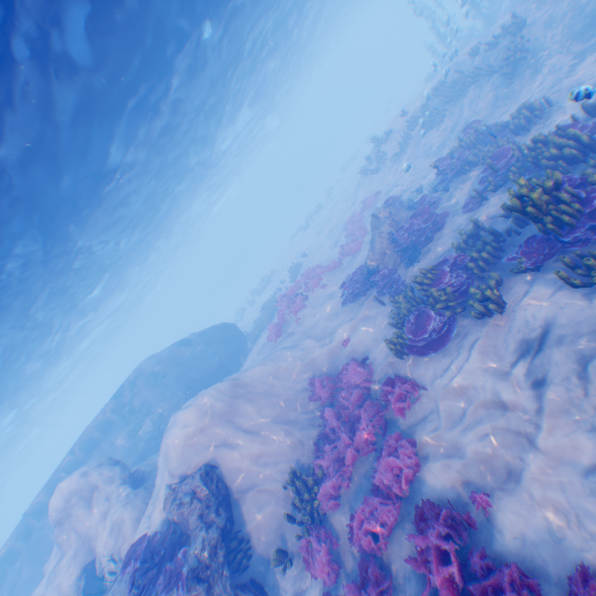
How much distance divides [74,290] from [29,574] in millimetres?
16404

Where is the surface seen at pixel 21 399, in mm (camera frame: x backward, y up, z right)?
(-25781, -8741, -23888)

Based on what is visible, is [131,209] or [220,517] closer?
[220,517]

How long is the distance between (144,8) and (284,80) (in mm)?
29461

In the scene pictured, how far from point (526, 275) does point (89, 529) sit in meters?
18.0

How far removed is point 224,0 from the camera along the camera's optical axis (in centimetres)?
1312

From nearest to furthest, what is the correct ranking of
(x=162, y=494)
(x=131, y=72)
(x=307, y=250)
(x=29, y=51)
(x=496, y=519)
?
(x=496, y=519), (x=29, y=51), (x=162, y=494), (x=131, y=72), (x=307, y=250)

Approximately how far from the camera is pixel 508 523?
16.3 feet

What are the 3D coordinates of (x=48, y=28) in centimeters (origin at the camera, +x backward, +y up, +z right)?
(-729, 660, -610)

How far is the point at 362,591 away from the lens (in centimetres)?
575

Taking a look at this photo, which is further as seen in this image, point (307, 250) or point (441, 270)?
point (307, 250)

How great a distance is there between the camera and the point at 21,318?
52.6 feet

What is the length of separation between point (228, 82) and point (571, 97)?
19547mm

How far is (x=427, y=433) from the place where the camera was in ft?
23.7

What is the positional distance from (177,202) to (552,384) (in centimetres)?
2978

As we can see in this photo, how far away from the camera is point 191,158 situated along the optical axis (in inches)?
919

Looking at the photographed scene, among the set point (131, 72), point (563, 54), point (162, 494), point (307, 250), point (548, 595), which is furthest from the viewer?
point (307, 250)

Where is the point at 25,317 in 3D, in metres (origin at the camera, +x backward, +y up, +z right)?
(-16.28, -1.04, -14.88)

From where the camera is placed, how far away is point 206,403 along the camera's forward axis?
11047 millimetres

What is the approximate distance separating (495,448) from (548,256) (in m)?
4.34

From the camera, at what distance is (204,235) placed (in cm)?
6556

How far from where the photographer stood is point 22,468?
55906 millimetres

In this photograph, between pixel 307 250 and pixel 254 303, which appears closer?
pixel 307 250
